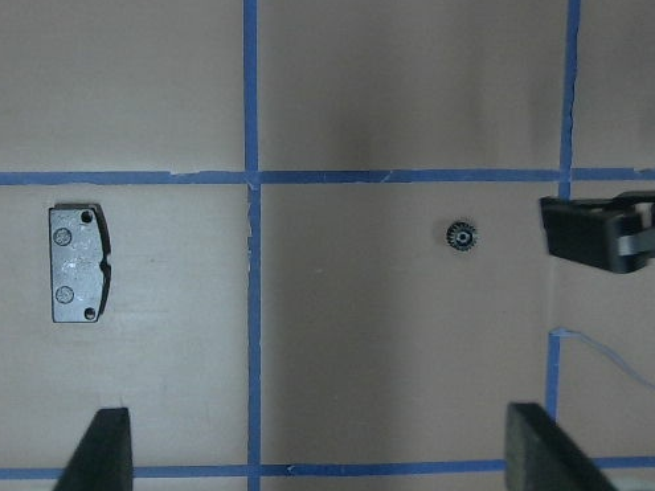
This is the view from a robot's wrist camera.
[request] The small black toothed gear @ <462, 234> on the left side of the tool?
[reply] No
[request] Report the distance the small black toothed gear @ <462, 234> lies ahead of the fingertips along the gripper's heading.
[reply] 26.3 cm
